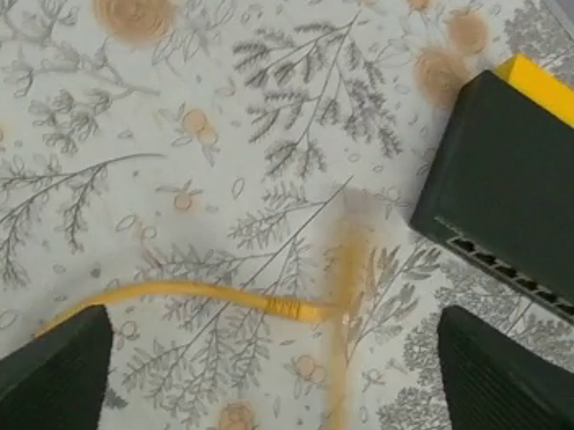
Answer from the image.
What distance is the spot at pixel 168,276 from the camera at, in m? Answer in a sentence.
The distance between the lens and the spot at pixel 168,276 is 0.322 metres.
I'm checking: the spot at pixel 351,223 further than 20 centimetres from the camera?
Yes
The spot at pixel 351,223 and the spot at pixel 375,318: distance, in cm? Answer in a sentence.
Measured point to point, the spot at pixel 351,223 and the spot at pixel 375,318 are 5.0 centimetres apart.
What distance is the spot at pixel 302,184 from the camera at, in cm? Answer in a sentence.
Along the camera's viewing axis, the spot at pixel 302,184 is 36.1 centimetres out.
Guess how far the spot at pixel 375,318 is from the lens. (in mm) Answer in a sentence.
The spot at pixel 375,318 has a depth from the camera of 356 millimetres.
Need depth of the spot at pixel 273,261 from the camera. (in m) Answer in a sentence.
The range from the camera to the spot at pixel 273,261 is 0.344 metres.
